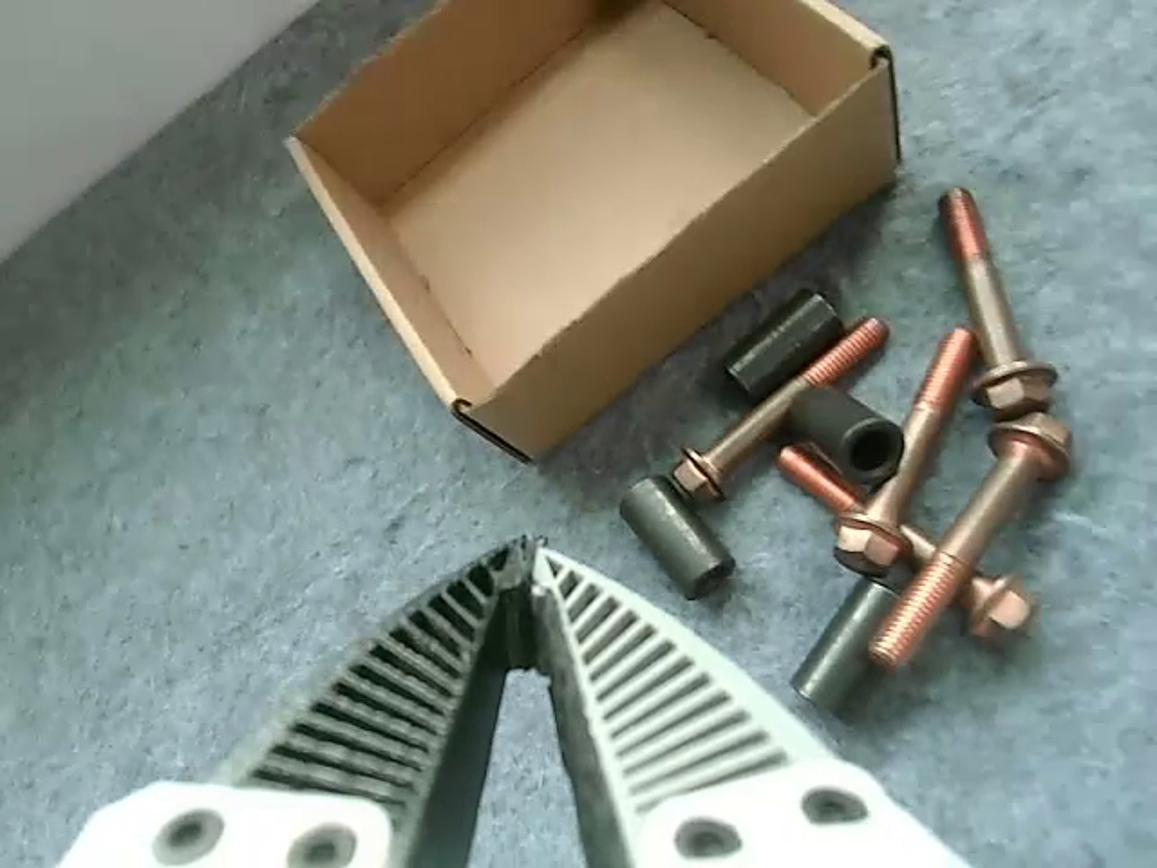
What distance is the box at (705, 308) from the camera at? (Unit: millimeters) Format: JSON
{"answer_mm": 255}
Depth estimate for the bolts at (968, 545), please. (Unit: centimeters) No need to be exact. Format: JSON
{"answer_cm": 20}
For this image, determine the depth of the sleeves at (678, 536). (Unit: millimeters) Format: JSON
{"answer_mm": 229}
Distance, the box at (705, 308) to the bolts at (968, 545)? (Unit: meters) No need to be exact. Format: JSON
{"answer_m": 0.10}
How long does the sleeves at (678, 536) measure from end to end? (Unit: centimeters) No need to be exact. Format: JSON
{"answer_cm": 4}
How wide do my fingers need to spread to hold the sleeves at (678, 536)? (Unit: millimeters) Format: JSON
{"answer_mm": 17}
